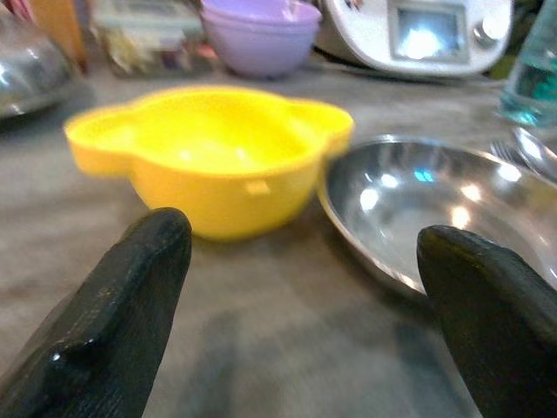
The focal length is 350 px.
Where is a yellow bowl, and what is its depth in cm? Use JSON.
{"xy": [231, 156], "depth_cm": 22.8}
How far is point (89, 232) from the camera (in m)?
0.19
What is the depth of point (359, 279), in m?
0.18
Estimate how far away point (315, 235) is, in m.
0.20
